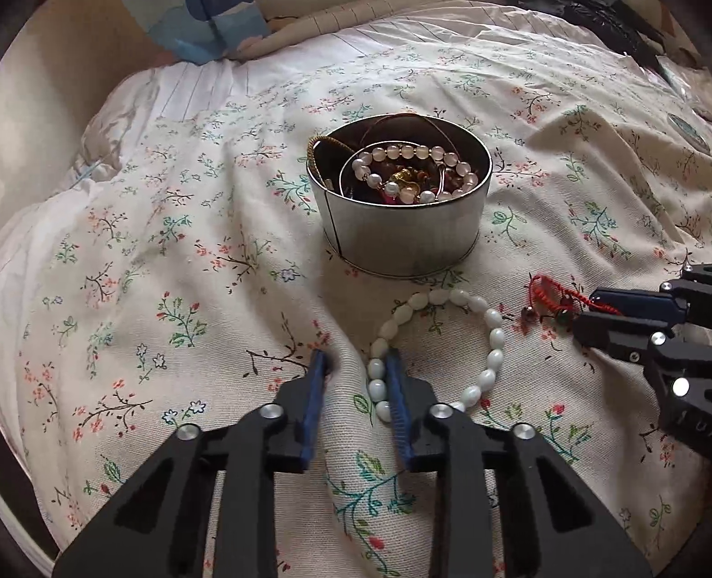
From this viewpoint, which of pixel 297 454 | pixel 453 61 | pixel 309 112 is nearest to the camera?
pixel 297 454

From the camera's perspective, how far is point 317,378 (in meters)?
0.104

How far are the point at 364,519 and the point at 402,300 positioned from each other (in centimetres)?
10.2

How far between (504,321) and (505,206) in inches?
3.20

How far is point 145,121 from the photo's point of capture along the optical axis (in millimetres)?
357

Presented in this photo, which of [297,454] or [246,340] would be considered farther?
[246,340]

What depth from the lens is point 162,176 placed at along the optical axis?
0.999ft

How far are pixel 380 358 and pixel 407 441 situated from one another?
53 millimetres

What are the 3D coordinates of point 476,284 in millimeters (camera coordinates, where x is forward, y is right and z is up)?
(136, 62, 2)

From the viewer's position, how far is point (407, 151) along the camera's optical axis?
0.145m

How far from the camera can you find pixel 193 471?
0.052m

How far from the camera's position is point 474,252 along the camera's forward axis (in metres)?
0.146

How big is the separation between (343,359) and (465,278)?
0.245ft

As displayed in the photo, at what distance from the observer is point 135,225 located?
235mm

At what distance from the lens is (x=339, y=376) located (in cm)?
11.2

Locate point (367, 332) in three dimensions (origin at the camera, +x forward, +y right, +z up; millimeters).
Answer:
(133, 6, -21)

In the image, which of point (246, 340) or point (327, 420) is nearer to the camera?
point (327, 420)

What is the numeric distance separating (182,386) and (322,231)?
128 millimetres

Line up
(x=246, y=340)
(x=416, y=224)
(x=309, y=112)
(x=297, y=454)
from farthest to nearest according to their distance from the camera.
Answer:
(x=309, y=112)
(x=246, y=340)
(x=416, y=224)
(x=297, y=454)

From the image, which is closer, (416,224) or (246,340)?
(416,224)

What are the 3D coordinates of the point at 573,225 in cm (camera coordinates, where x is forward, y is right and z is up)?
(13.6, 13.8, 4.0)

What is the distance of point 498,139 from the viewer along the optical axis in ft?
0.613

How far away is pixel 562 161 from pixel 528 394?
0.180 meters
